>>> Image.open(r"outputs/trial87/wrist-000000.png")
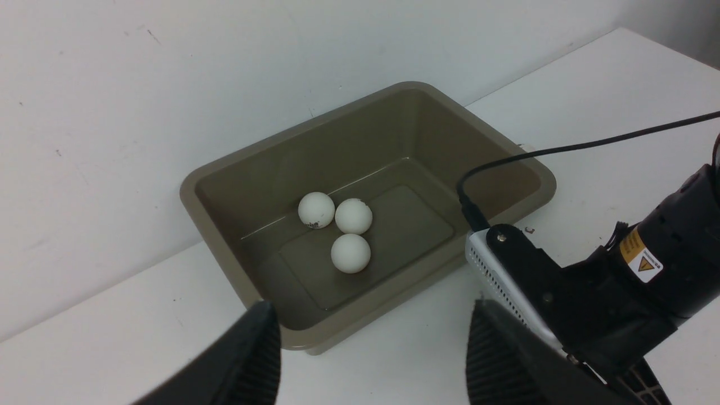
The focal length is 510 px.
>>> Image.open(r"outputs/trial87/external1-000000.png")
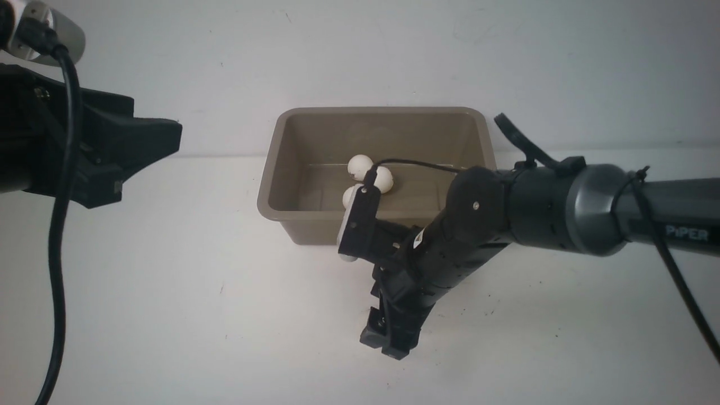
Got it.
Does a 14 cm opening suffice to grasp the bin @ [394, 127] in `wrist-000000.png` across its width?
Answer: no
